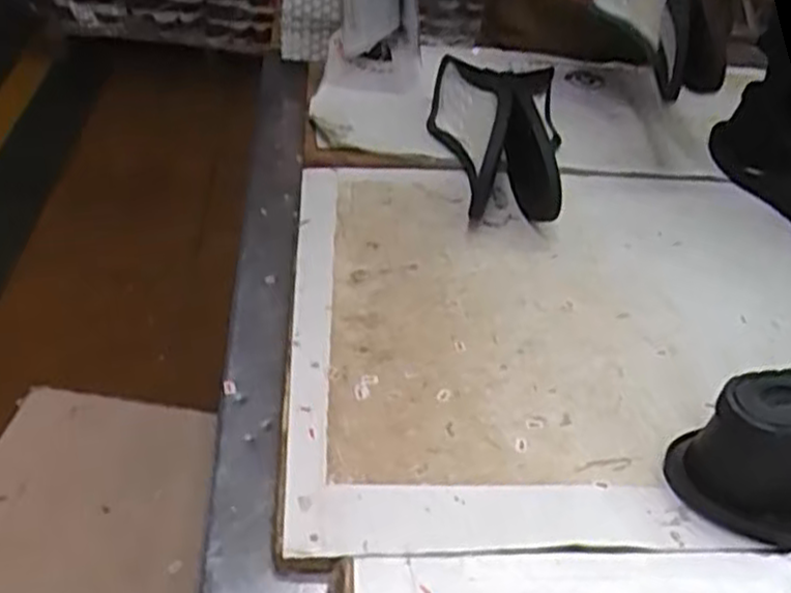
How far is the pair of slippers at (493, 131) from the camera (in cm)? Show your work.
Edge pixels: (472, 64), (472, 222)
Actual size ≈ 14.9 cm
Size in the image = 222 − 64 = 158 px
Focal length ≈ 810 px
Distance = focal length × actual size / size in the image = 810 × 14.9 / 158 = 76.4 cm
